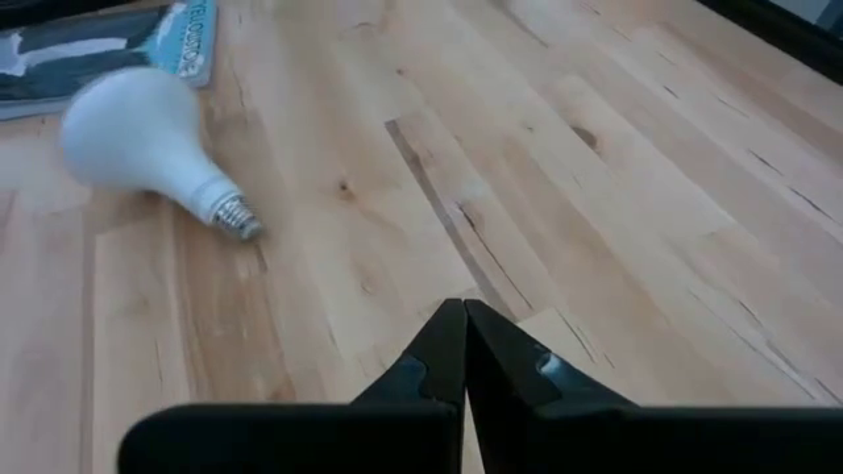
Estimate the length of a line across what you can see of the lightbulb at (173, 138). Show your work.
Physical size ≈ 7.4 cm
Edges: (155, 191), (191, 89)
Apparent size = √((191 − 155)² + (191 − 89)²) = 108 px
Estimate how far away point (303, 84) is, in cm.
37.9
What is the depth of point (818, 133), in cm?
32.2
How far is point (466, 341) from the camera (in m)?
0.081
